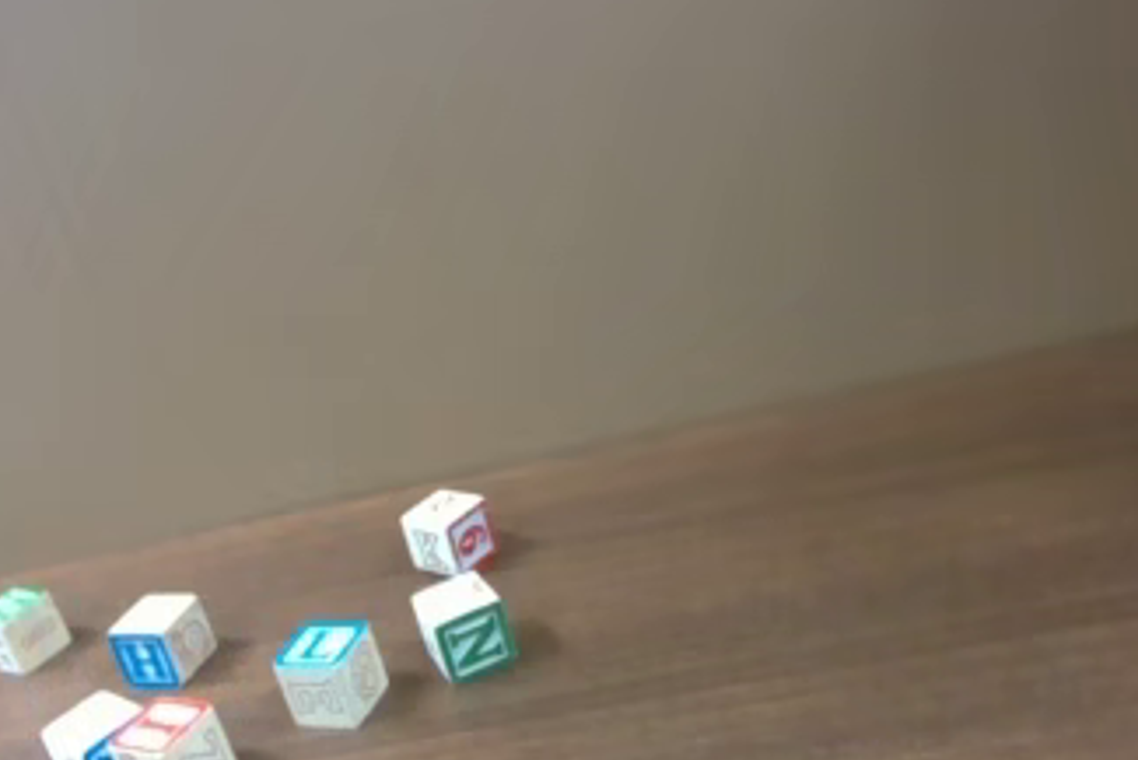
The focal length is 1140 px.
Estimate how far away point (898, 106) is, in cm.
57.9
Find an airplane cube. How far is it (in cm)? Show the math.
Pixel: (330, 677)
Endpoints: (315, 625), (348, 725)
Size in the image = √((348 − 315)² + (725 − 625)²) = 105 px
Physical size ≈ 4.1 cm
Depth = focal length × physical size / size in the image = 1140 × 4.1 / 105 = 44.5 cm
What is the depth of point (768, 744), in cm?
38.4
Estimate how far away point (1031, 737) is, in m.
0.36
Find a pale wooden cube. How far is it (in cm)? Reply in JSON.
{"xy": [176, 754], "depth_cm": 41.1}
